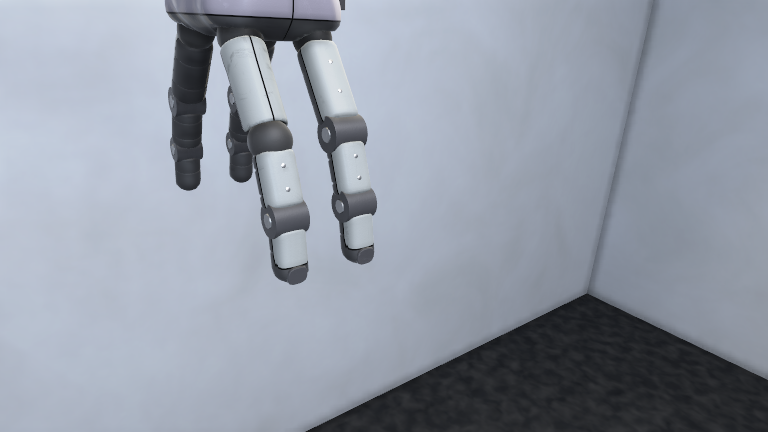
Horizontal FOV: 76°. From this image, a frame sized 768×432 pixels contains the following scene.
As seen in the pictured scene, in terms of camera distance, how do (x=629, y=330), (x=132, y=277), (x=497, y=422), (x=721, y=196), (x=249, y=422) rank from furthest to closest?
(x=629, y=330)
(x=721, y=196)
(x=497, y=422)
(x=249, y=422)
(x=132, y=277)

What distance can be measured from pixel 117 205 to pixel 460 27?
89.0cm

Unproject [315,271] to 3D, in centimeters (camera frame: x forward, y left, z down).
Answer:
(121.0, 16.9, 13.7)

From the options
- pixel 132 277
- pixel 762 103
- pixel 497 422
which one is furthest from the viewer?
pixel 762 103

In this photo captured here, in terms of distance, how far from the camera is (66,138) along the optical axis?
2.642 ft

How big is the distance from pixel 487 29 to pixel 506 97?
21.6 centimetres

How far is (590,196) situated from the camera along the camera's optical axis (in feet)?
6.31

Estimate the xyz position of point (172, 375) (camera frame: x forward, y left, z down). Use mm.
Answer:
(1063, 458, 346)

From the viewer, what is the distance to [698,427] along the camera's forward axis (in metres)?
1.46

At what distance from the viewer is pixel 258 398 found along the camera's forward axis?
4.033 ft

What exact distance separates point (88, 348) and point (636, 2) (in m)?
1.89

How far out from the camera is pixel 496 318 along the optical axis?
179.0 centimetres

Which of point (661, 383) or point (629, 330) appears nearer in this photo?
point (661, 383)

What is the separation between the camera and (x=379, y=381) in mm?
1498

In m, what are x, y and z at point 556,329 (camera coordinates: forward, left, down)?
(1.902, -0.669, 0.440)

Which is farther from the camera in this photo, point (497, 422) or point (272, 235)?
point (497, 422)

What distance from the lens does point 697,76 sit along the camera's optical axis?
1.68m

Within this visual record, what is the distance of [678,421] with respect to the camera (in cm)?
147.6

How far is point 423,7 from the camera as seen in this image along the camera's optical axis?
1.15 m

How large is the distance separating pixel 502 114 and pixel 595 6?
496 millimetres

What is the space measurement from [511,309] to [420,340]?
18.01 inches

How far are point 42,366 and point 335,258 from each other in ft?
2.06

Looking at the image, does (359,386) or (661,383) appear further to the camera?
(661,383)
